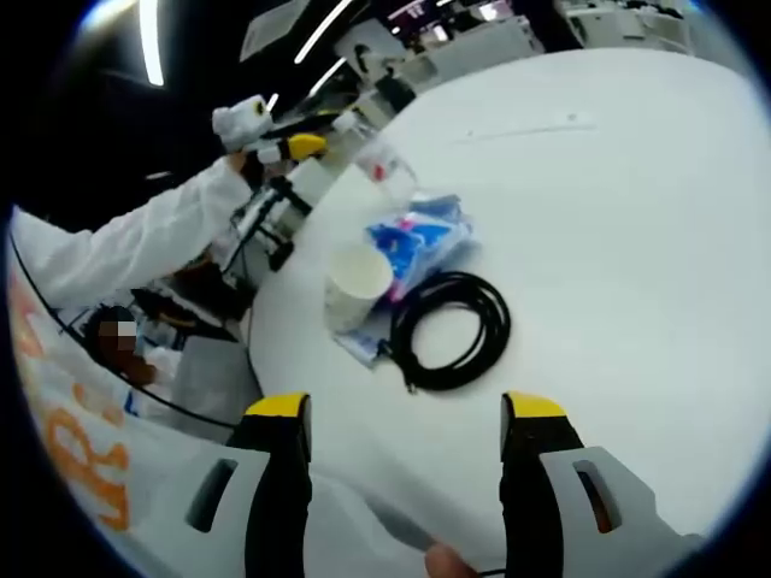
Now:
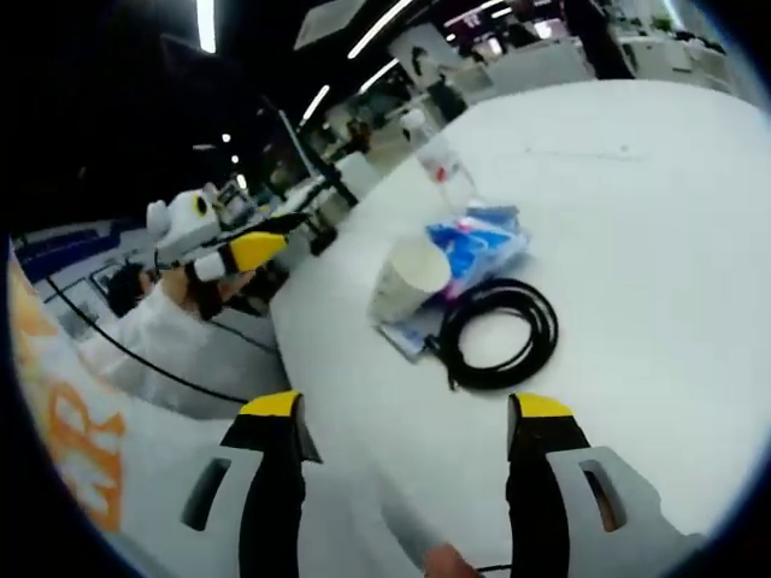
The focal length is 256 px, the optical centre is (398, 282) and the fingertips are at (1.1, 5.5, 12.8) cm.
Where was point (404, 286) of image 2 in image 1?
[345, 297]
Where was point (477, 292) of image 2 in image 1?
[424, 289]
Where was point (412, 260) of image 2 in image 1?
[350, 270]
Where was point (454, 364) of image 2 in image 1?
[409, 366]
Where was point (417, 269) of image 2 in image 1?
[356, 277]
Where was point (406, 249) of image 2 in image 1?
[343, 260]
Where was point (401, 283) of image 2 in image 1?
[342, 295]
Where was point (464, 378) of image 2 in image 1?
[420, 380]
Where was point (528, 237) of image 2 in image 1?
[469, 225]
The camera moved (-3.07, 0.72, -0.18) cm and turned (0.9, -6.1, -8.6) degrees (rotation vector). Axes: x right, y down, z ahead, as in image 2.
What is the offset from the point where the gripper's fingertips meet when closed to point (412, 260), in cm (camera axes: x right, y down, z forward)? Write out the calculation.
Same point in image 1: (350, 270)
Lens distortion: small
With the camera's turn undone = (350, 270) rotated by (-0.9, 6.1, 8.6) degrees = (380, 269)
Disparity in x = 380 - 412 = -32 px
Pixels from centre = 380 - 398 = -18 px
Depth = (focal length × move right - pixels from centre × move ahead) / disparity = (256 × (-3.07) - (-18) × (-0.18)) / (-32) = (-785.92 - 3.24) / (-32) = -789.16 / (-32) = 24.7 cm
Right of the camera = (x - centre x) × depth / focal length = (412 - 398) × 24.7 / 256 = 1.4 cm
Down from the camera = (y - centre y) × depth / focal length = (260 - 282) × 24.7 / 256 = -2.1 cm
From the fingertips = (right, down, depth) - fingertips = (1.4, -2.1, 24.7) - (1.1, 5.5, 12.8) = (0.3, -7.6, 11.9) cm
Would the fingertips close on that exact spot? no
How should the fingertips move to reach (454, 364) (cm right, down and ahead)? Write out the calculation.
Same point in image 1: (409, 366)
Lens distortion: too large to triangulate
Estimated depth ≈ 21.5 cm
Right of the camera ≈ 5.0 cm
Down from the camera ≈ 7.3 cm
From the fingertips = (right, down, depth) - fingertips = (5.0, 7.3, 21.5) - (1.1, 5.5, 12.8) = (3.9, 1.8, 8.7) cm
Would the fingertips close on that exact spot? no
